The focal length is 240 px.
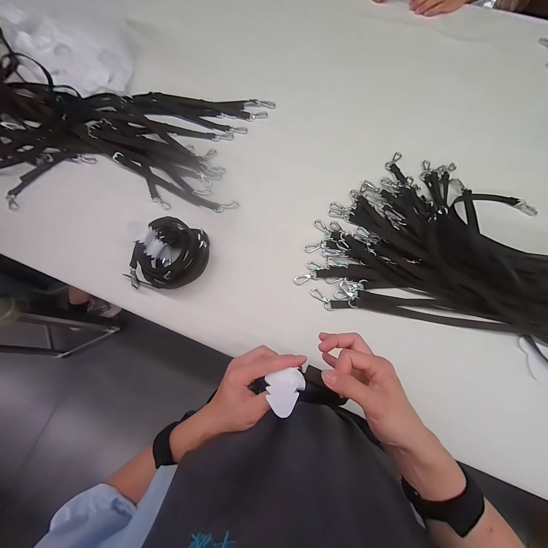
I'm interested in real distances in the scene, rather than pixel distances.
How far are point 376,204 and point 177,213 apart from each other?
1.529 ft

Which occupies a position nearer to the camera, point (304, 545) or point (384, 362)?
point (304, 545)

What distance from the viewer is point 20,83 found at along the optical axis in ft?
2.245

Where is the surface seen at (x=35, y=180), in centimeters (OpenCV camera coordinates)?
(-60.2, -23.5, 60.2)

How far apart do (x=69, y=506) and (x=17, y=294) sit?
0.815 metres

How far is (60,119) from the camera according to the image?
1.999 ft

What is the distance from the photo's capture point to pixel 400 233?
1.623ft

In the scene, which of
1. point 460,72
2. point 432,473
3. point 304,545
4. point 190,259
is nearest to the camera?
point 304,545

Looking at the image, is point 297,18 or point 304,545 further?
point 297,18

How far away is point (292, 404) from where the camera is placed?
0.254m

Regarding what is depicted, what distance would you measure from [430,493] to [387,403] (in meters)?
0.107

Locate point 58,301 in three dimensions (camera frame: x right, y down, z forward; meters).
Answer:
(-0.948, 0.122, 1.051)

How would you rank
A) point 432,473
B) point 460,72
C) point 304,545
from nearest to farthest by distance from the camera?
point 304,545 → point 432,473 → point 460,72

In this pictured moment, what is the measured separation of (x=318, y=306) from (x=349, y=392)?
257 mm

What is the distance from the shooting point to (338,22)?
79.1 cm

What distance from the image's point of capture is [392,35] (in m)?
0.761

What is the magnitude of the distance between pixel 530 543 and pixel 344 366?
1933 millimetres

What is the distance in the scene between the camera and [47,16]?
2.451ft

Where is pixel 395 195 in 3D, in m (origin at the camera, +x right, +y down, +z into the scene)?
(0.277, -0.178, 0.544)

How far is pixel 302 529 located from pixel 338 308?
33.0 cm

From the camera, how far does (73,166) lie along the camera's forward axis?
61.4 cm

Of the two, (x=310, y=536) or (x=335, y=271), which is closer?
(x=310, y=536)

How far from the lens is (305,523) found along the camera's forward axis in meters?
0.209
